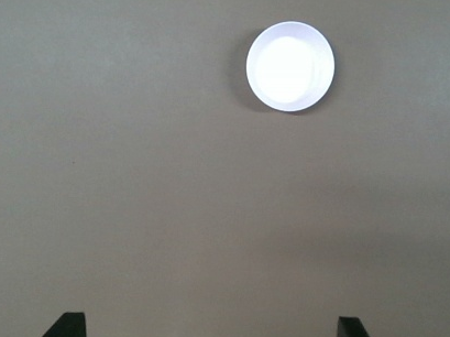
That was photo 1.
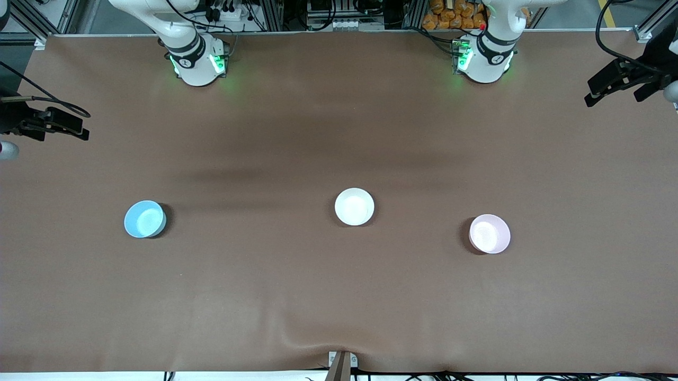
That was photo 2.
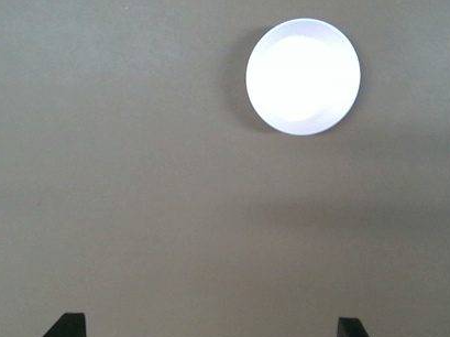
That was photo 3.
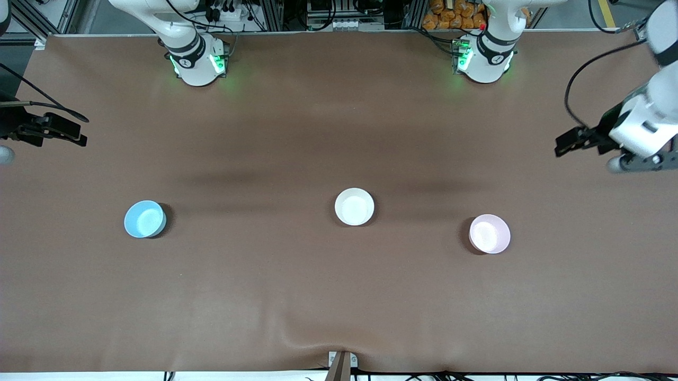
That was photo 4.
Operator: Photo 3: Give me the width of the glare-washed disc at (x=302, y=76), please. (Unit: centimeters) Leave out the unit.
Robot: 12.9
